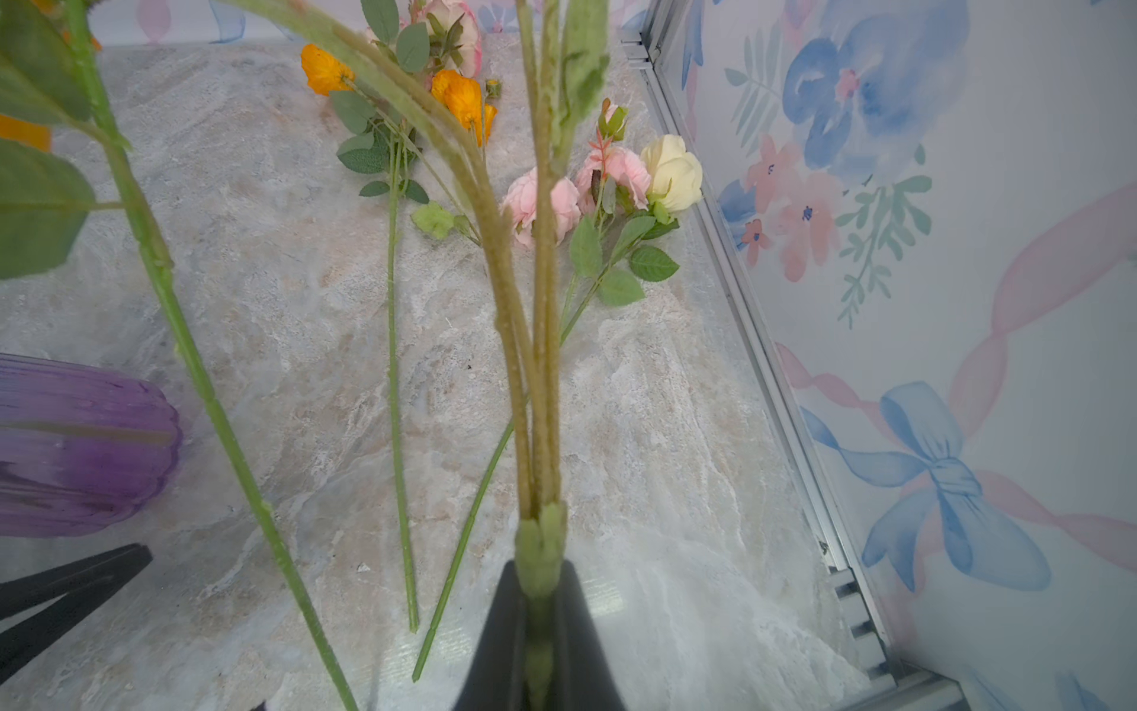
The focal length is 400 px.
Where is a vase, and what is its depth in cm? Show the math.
Location: (89, 425)
Edge pixels: (90, 367), (90, 532)
Size in pixels = 532 − 367 = 165 px
Physical size ≈ 10.3 cm
Distance from the camera = focal length × physical size ÷ size in pixels = 400 × 10.3 ÷ 165 = 25.0 cm
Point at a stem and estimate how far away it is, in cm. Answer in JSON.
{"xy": [397, 144], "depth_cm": 39.9}
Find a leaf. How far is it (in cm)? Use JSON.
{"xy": [649, 262], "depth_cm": 40.7}
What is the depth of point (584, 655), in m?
0.065
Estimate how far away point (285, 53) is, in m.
0.441
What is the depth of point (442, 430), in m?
0.338
